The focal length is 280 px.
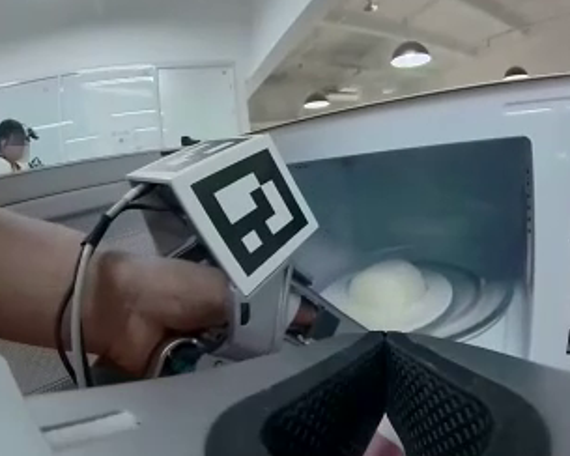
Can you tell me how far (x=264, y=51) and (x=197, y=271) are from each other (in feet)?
10.260

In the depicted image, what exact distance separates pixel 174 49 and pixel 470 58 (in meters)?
4.993

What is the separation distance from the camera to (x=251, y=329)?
0.166m

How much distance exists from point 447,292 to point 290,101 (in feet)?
16.783

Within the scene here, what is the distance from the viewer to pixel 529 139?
4.41 inches

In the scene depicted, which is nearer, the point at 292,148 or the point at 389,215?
the point at 292,148

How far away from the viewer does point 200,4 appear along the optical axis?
2.956m

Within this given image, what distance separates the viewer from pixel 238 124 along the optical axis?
3442 millimetres

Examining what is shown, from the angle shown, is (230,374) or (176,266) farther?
(176,266)

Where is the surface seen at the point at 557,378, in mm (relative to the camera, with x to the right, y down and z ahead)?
(67, 45, 49)

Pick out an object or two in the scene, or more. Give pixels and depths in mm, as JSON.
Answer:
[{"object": "dish", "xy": [391, 294], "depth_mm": 290}]

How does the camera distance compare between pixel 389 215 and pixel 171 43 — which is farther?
pixel 171 43

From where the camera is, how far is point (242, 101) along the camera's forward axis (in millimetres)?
3376

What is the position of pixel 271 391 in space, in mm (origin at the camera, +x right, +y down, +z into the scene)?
(-5, 43, 73)

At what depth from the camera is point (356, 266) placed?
0.467 metres

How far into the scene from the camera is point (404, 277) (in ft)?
0.966

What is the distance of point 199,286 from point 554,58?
225.67 inches

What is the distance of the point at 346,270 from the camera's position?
0.458 m
